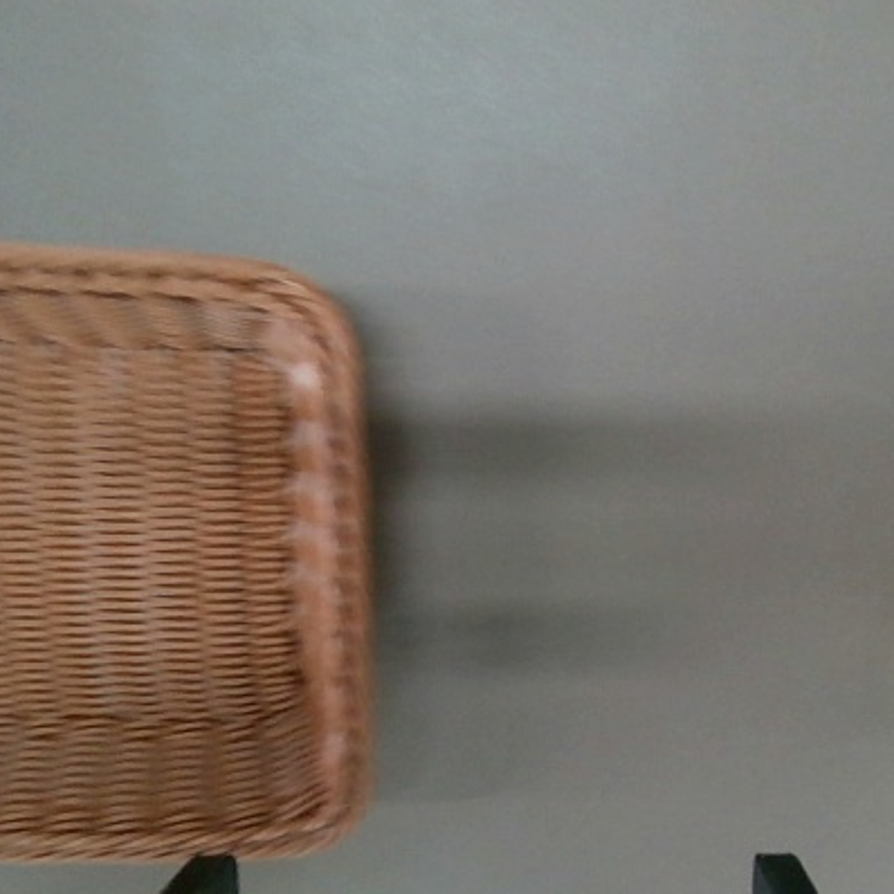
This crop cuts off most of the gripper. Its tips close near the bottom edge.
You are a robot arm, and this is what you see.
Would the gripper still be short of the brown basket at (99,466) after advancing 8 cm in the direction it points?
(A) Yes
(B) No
A
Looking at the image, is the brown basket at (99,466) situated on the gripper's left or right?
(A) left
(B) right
A
